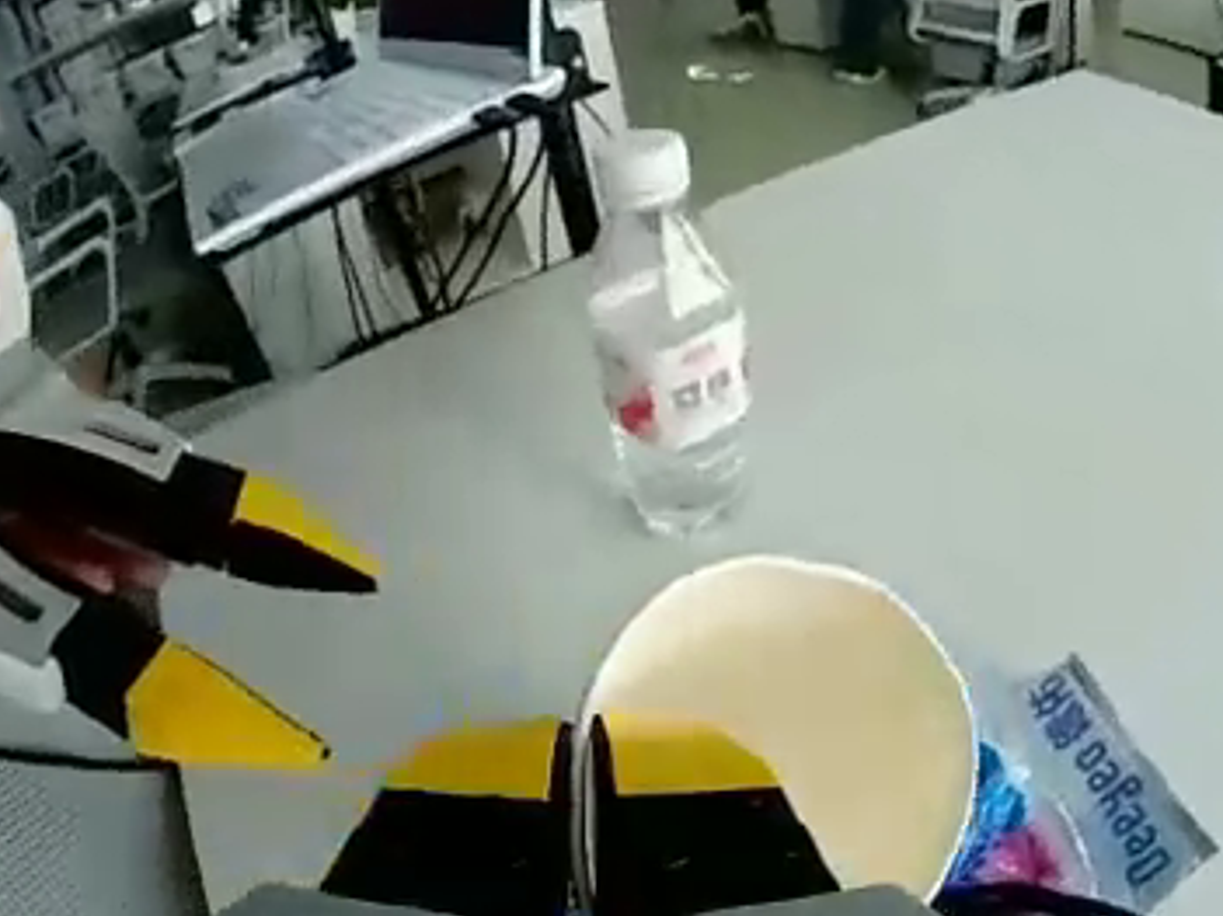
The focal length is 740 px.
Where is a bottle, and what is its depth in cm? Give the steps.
Pixel: (660, 304)
Opposite edges: (598, 344), (739, 318)
Apparent size = sqrt((739 - 598)^2 + (344 - 318)^2) = 143 px
Physical size ≈ 5.2 cm
Distance = focal length * physical size / apparent size = 740 * 5.2 / 143 = 26.9 cm
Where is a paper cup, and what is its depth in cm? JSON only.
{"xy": [792, 653], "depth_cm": 11.9}
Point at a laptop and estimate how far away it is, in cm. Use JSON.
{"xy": [451, 50], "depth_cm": 53.8}
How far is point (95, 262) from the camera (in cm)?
165.5
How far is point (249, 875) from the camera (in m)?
0.218
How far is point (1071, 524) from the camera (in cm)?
27.0
